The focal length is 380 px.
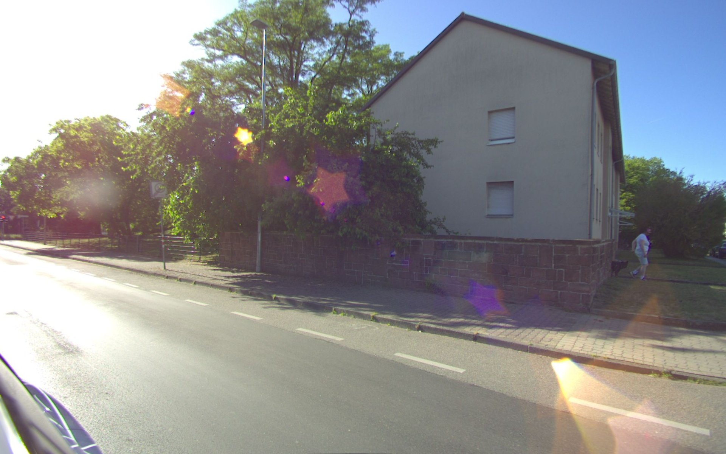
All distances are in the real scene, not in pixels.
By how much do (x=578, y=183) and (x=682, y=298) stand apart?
6.38 metres

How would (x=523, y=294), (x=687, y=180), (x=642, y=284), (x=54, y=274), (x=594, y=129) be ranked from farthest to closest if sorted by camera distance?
(x=687, y=180) > (x=54, y=274) > (x=594, y=129) > (x=642, y=284) > (x=523, y=294)

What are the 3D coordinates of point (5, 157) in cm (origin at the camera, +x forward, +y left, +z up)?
(3286, 3062, 579)

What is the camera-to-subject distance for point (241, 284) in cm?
1107

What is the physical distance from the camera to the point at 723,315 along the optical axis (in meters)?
6.20

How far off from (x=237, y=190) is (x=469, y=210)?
9035mm

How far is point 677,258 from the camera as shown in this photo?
21.4 m

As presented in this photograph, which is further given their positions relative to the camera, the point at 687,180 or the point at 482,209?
the point at 687,180

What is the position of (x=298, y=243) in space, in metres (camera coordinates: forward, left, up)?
(12.25, 1.92, -0.56)

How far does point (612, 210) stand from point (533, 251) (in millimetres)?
16143

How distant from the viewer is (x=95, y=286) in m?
10.8

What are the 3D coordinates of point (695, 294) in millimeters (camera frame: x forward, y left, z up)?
(8208, -7352, -1454)

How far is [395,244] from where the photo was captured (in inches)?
379

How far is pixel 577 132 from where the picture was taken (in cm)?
1317

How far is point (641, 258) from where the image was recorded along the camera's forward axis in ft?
37.8

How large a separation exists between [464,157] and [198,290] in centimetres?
1107

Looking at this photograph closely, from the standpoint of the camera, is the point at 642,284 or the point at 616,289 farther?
the point at 642,284

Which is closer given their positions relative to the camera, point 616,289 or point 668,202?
point 616,289

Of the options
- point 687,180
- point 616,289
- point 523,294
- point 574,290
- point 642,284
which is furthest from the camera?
point 687,180

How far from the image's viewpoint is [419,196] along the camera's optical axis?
10640mm

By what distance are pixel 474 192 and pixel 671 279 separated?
6.83 meters

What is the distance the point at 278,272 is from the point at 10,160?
34.8m

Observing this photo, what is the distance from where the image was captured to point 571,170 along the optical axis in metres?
13.3
